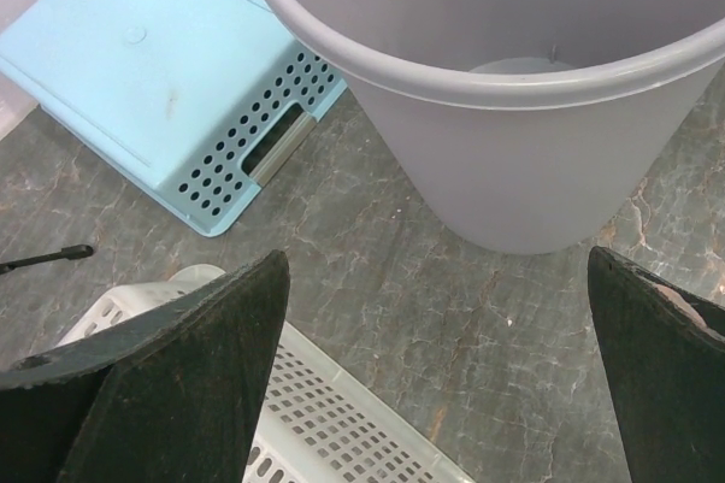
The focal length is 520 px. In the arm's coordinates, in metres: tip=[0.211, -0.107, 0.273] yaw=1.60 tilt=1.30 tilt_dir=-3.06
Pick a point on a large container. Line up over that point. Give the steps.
Large container: at (544, 121)
Going straight down, the gripper lands at: (499, 362)
Error right in the image: about 0.037 m
Error up in the image: about 0.056 m
Image right, in the arm's axes = (cos(yaw), sin(yaw)) = (cos(1.60), sin(1.60)) = (-0.029, 1.000)
Image up, in the arm's axes = (-sin(yaw), cos(yaw)) = (-1.000, -0.029)
Move = error right * image right + error up * image up = 0.037 * (-0.029, 1.000) + 0.056 * (-1.000, -0.029) = (-0.057, 0.035) m
Goal = tip + move = (0.211, -0.107) + (-0.057, 0.035) = (0.154, -0.072) m
Distance to move = sqrt((-0.057)^2 + 0.035^2) = 0.067 m
Lined up to begin with (within 0.02 m)? 0.067 >= 0.02, so no
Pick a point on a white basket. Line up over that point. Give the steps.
White basket: at (332, 437)
Going straight down, the gripper lands at: (499, 362)
Error right in the image: about -0.102 m
Error up in the image: about -0.050 m
Image right, in the arm's axes = (cos(yaw), sin(yaw)) = (cos(1.60), sin(1.60)) = (-0.029, 1.000)
Image up, in the arm's axes = (-sin(yaw), cos(yaw)) = (-1.000, -0.029)
Move = error right * image right + error up * image up = -0.102 * (-0.029, 1.000) + (-0.050) * (-1.000, -0.029) = (0.053, -0.101) m
Goal = tip + move = (0.211, -0.107) + (0.053, -0.101) = (0.264, -0.208) m
Distance to move = sqrt(0.053^2 + (-0.101)^2) = 0.114 m
Lined up to begin with (within 0.02 m)? 0.114 >= 0.02, so no
